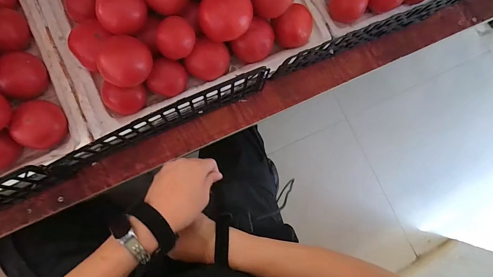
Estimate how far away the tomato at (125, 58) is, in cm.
42.4
